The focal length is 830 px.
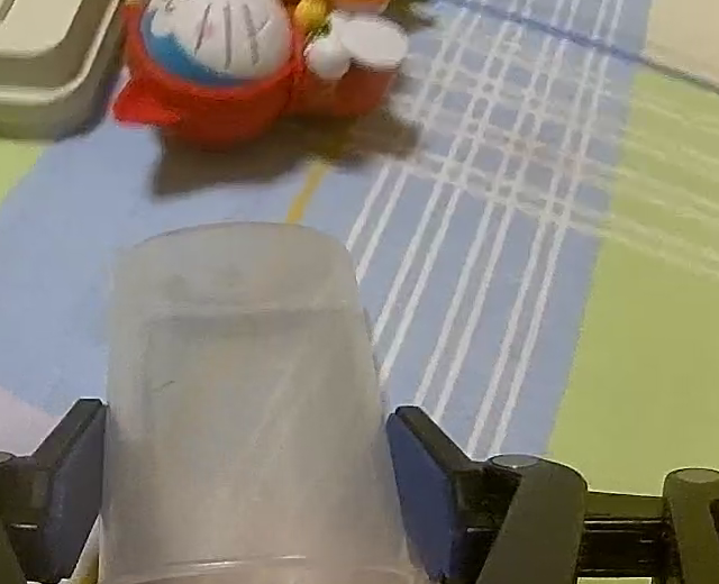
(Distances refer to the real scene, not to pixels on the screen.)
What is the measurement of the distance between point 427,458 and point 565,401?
3.15 inches

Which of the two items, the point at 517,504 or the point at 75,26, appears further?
the point at 75,26

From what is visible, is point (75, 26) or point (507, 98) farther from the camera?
point (507, 98)

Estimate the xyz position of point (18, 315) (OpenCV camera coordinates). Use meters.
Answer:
(-0.078, 0.006, 0.183)

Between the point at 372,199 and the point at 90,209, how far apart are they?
7.0 centimetres

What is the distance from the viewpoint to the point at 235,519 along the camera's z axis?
0.377 ft

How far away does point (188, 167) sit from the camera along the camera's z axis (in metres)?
0.210

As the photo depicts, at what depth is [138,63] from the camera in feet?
0.615

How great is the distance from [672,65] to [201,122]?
0.492 ft

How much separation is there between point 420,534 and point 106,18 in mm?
171

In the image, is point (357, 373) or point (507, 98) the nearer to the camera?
point (357, 373)

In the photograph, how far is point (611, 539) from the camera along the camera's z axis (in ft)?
0.297

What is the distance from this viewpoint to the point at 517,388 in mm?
185

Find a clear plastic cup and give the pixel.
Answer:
(242, 412)

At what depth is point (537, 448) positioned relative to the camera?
6.99 inches

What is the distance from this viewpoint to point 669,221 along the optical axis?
8.39 inches

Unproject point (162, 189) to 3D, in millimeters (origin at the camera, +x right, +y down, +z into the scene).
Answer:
(-49, -26, 206)

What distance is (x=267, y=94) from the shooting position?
0.191 meters
